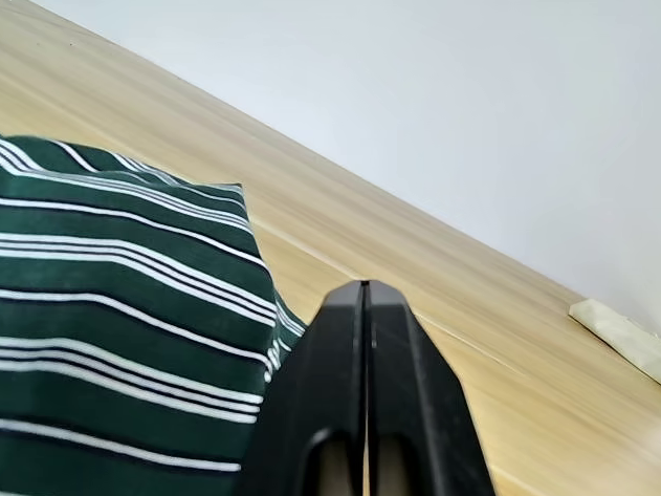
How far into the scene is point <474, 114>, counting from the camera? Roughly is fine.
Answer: 57 cm.
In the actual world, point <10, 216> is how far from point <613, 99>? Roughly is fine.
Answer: 76 cm.
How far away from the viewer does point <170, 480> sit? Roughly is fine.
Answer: 11 cm.
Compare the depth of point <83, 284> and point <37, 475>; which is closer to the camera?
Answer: Point <37, 475>.
